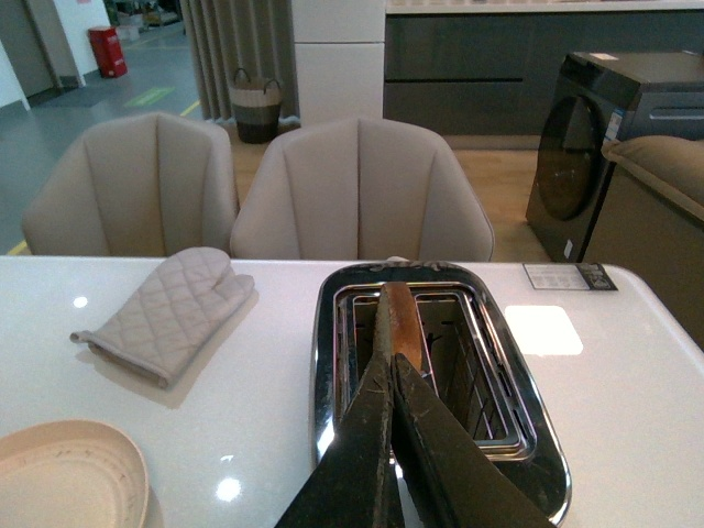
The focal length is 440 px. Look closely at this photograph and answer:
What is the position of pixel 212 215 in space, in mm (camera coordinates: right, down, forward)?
(-278, -107, 874)

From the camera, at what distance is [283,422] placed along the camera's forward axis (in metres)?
0.495

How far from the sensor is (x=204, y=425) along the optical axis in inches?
19.33

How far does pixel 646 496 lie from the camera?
0.426 m

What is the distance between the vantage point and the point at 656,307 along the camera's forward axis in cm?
65.7

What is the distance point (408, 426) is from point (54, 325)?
0.703m

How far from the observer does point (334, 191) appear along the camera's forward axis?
88.0 centimetres

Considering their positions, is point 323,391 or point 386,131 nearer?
point 323,391

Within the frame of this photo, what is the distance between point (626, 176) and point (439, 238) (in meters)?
1.004

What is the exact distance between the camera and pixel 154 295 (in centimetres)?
63.1

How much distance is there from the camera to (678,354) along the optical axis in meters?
0.583

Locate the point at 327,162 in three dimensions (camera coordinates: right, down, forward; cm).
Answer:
(-4.9, -21.1, 86.6)

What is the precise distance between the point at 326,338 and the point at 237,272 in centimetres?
44.8

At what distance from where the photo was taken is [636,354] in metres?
0.583

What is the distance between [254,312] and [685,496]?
54.6 cm

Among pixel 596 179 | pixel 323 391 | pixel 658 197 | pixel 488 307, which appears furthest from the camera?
pixel 596 179

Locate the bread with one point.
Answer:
(398, 317)

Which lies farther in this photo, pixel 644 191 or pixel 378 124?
pixel 644 191

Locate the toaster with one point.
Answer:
[440,375]
